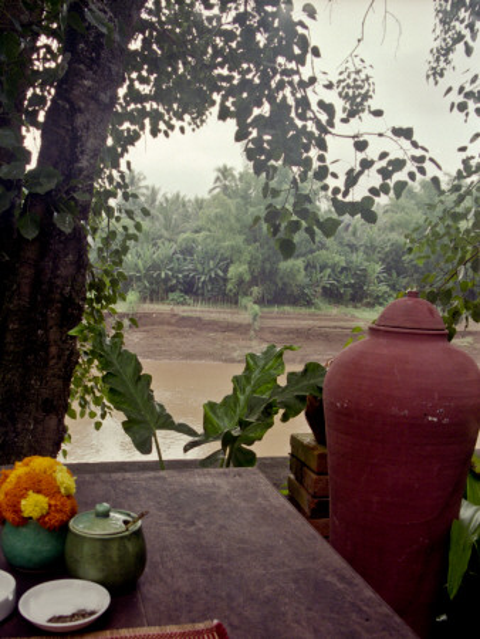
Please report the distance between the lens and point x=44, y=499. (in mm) 1069
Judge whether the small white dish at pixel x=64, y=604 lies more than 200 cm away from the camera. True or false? false
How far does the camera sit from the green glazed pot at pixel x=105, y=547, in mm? 1043
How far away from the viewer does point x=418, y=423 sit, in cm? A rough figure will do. 143
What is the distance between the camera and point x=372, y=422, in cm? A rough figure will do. 145
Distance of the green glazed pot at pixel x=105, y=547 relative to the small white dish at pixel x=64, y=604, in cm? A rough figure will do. 8
